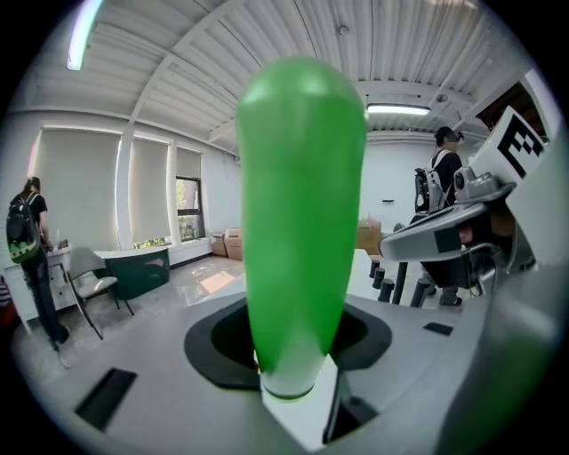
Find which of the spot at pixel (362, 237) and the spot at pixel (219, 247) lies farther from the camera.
The spot at pixel (219, 247)

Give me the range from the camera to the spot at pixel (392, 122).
About 2.00 m

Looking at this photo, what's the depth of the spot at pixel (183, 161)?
About 2.31 m

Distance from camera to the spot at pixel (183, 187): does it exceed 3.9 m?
No

